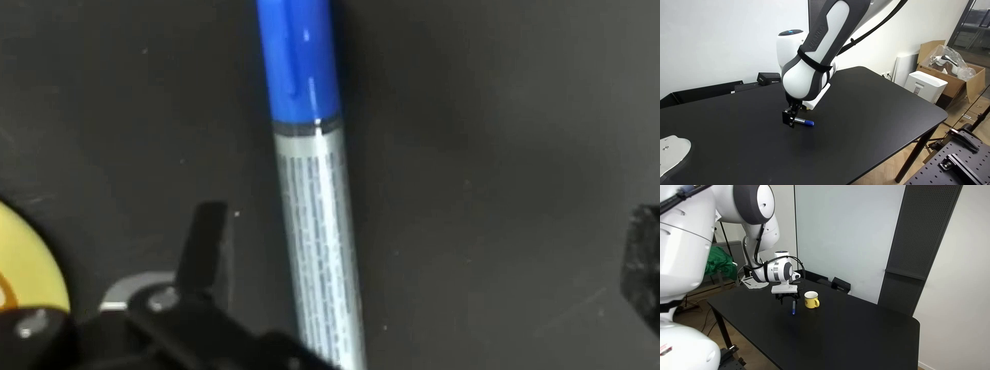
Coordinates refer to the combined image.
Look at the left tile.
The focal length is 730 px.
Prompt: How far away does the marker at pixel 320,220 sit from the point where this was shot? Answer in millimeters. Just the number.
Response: 186

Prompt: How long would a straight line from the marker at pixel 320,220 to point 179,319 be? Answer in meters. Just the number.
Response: 0.079

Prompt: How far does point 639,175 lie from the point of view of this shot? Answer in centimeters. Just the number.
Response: 20.6

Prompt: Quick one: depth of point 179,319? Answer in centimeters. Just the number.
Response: 11.0

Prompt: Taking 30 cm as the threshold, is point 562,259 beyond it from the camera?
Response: No.

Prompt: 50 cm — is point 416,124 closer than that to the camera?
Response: Yes.

